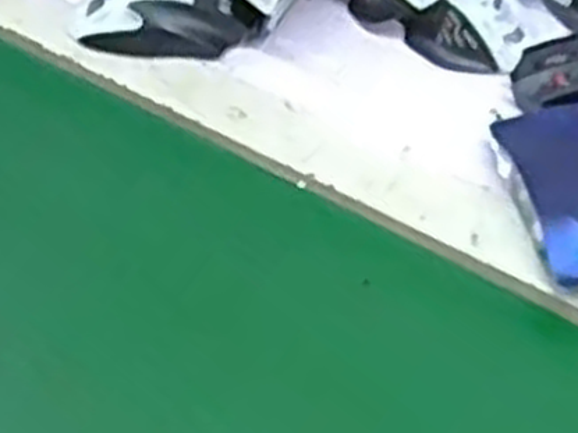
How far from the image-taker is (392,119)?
2.024 feet

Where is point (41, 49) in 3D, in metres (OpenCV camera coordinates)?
(-0.154, -0.105, 0.637)

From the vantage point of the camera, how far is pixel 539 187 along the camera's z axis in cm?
54.0

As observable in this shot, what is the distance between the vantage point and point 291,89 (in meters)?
0.63

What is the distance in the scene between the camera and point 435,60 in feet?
2.16

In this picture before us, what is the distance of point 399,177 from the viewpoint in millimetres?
576

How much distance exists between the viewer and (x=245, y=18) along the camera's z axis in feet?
2.15

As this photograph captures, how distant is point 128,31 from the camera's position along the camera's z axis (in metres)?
0.63

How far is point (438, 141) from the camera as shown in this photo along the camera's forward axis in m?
0.60

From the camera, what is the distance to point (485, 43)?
64.2 centimetres
